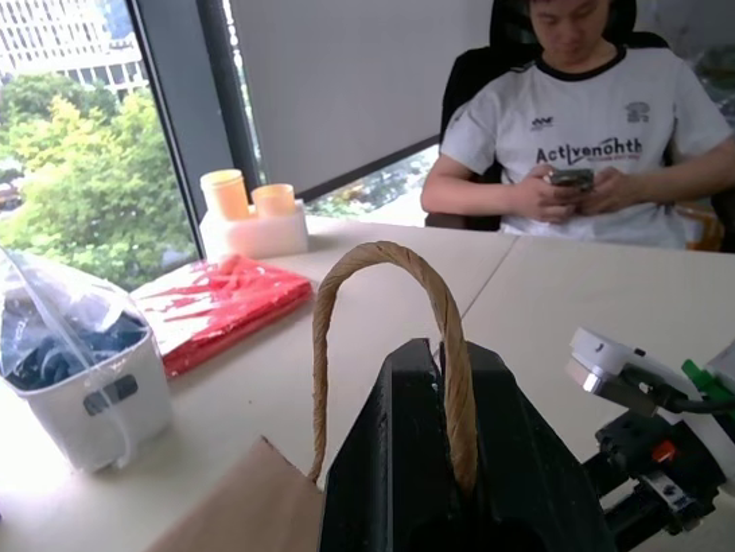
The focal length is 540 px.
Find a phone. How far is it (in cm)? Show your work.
Pixel: (579, 179)
Opposite edges: (549, 181), (592, 181)
Span in the image = 592 - 549 = 43 px
True span ~ 7.2 cm
Depth = focal length * true span / span in the image = 540 * 7.2 / 43 = 90.4 cm
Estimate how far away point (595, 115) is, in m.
1.017
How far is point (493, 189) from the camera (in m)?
1.037
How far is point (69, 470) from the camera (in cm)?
41.1
